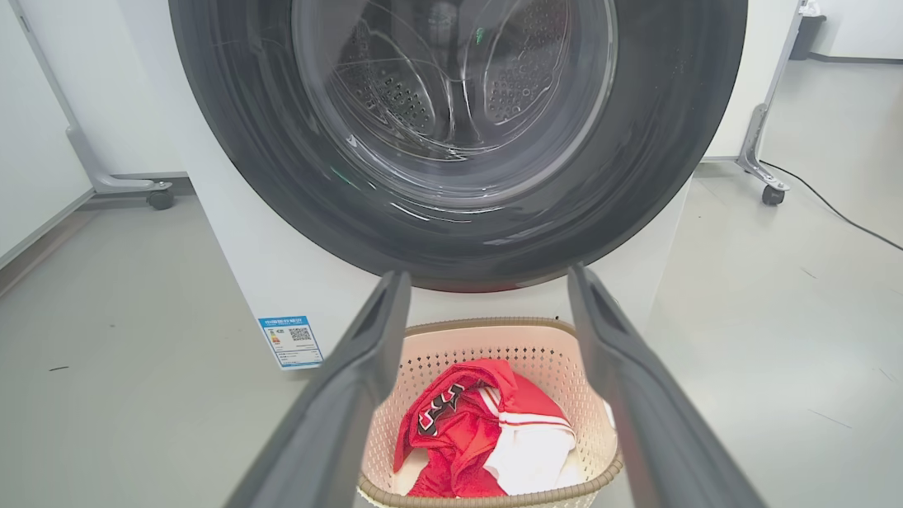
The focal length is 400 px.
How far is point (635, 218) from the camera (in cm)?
41.6
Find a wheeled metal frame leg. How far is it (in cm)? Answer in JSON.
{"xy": [751, 141], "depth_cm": 119.6}
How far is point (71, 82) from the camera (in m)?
0.911
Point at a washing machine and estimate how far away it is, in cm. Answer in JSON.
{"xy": [403, 143], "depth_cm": 47.3}
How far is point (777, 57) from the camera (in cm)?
104.3
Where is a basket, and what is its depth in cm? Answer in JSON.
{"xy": [532, 341], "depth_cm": 51.9}
